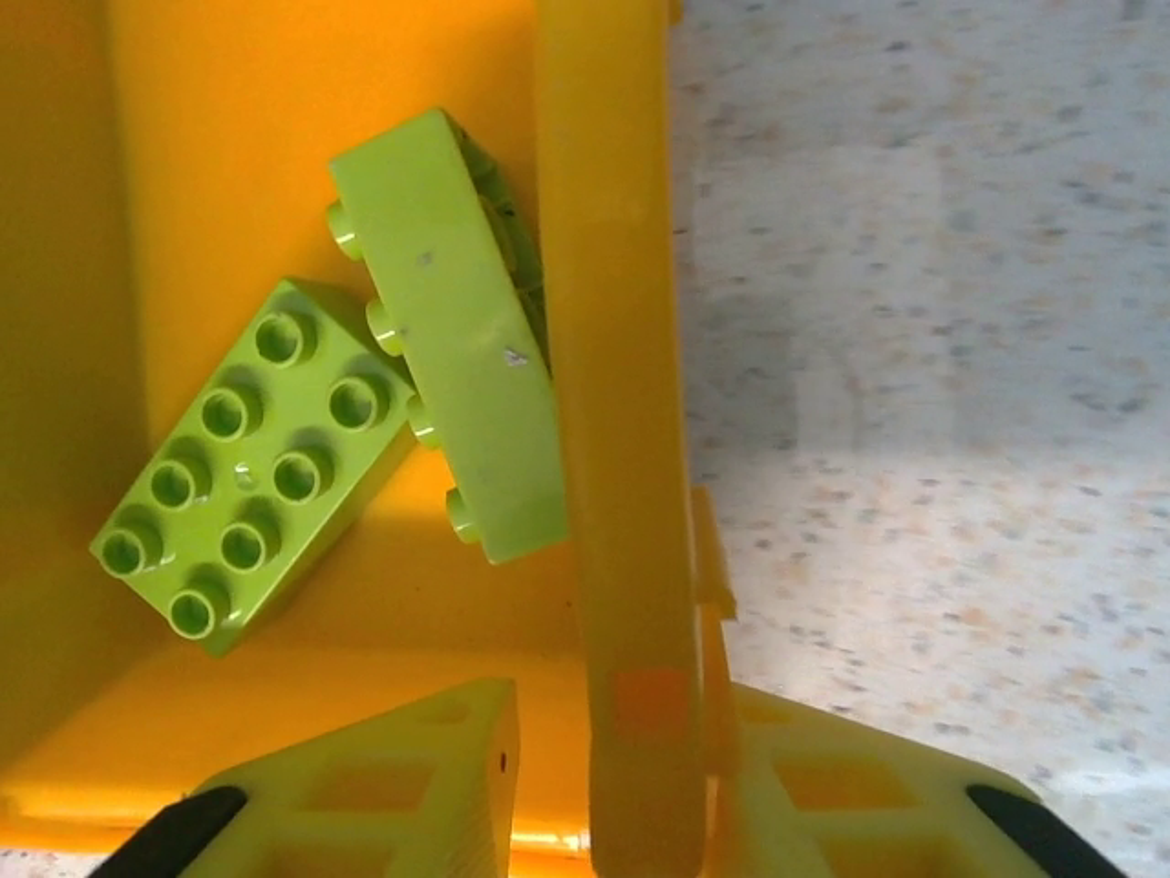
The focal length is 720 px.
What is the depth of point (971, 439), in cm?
12.6
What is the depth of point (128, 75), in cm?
13.8
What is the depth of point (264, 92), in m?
0.135
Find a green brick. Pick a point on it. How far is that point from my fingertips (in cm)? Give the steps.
Where the fingertips would meet: pixel (598, 712), depth ~ 9.3 cm
Green brick: pixel (425, 211), depth ~ 10.1 cm
Ahead = object depth - fingertip depth = 10.1 - 9.3 = 0.8 cm
Right of the fingertips ~ -2.4 cm
Down from the fingertips ~ -6.8 cm
Total distance = sqrt(ahead**2 + right**2 + down**2) = sqrt(0.8**2 + (-2.4)**2 + (-6.8)**2) = 7.3 cm
